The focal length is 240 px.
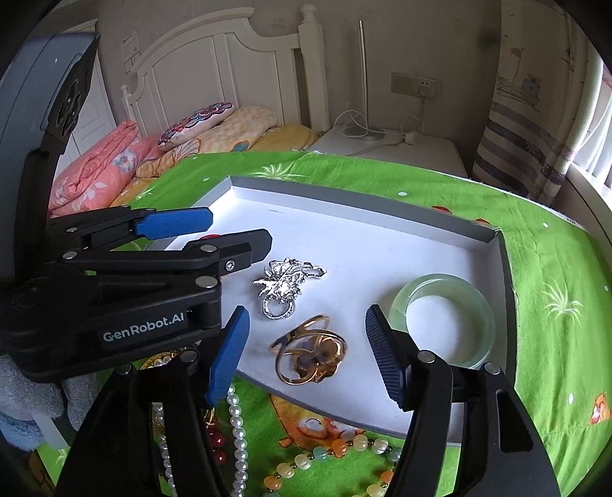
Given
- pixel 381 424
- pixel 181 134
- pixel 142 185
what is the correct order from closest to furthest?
pixel 381 424, pixel 181 134, pixel 142 185

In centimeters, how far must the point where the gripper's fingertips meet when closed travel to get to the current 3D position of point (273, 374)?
4.6

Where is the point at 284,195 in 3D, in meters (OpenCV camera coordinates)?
(-0.025, -0.061, 0.245)

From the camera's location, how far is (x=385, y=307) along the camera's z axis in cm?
15.9

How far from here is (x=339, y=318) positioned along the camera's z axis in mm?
157

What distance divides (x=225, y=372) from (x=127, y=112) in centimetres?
211.3

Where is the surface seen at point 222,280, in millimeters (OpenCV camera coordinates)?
(-72, 23, 189)

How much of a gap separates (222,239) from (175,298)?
2.01 inches

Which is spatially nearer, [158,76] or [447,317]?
[447,317]

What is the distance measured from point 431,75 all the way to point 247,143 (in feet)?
2.505

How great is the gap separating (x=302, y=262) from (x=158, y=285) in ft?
0.406

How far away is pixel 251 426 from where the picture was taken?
0.112 meters

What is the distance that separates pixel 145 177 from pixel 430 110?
1248mm

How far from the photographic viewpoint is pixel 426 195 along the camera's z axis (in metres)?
0.250

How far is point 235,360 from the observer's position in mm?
89

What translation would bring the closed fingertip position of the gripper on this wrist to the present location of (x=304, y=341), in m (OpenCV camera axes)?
(-0.003, 0.020, 0.013)

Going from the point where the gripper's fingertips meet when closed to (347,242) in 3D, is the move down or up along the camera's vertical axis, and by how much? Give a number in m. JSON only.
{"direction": "up", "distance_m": 0.045}

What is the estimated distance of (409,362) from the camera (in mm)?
74

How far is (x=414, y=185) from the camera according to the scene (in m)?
0.265

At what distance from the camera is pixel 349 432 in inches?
4.16

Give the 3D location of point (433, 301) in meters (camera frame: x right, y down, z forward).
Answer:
(0.093, 0.036, 0.155)

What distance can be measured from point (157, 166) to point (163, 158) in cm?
4.7

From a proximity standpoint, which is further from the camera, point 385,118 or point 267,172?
point 385,118

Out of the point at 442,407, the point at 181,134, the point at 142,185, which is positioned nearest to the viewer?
the point at 442,407

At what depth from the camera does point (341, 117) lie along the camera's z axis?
2.738 ft

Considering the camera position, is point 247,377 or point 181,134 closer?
point 247,377

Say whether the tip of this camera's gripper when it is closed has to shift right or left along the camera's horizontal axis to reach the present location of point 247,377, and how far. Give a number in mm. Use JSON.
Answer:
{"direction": "left", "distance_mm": 32}
